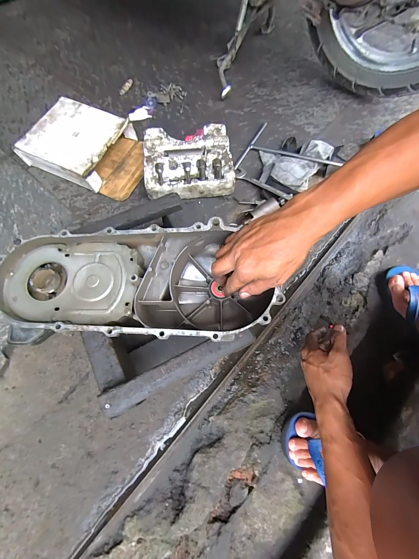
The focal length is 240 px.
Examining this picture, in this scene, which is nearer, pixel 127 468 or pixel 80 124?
pixel 127 468

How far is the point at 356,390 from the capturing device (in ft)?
1.765

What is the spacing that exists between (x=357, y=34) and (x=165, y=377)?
948 mm

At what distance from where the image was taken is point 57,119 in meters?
0.625

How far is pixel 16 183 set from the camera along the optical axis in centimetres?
62.9

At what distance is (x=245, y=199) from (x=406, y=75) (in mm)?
511

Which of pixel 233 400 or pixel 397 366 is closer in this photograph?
pixel 233 400

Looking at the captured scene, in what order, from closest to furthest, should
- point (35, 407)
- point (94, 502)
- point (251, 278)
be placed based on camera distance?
1. point (251, 278)
2. point (94, 502)
3. point (35, 407)

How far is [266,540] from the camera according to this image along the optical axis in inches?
17.87

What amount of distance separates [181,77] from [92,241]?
712 millimetres

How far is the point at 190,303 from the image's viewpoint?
40.3 centimetres

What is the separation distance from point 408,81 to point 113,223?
0.806 metres

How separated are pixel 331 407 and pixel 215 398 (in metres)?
0.228

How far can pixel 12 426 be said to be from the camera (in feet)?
1.460

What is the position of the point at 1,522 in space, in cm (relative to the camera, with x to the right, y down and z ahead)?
(-34.6, 40.4, 39.9)

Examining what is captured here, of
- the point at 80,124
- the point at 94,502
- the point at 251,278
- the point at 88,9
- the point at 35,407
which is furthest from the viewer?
the point at 88,9

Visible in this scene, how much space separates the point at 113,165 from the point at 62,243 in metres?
0.371

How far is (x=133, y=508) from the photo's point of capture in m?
0.426

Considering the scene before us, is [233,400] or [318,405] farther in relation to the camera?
[233,400]

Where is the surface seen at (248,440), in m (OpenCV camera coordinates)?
(0.075, 0.308, 0.458)

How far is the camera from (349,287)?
0.565m

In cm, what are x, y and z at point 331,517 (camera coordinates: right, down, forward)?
(13.6, 26.5, 26.8)

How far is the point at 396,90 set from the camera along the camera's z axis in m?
0.631
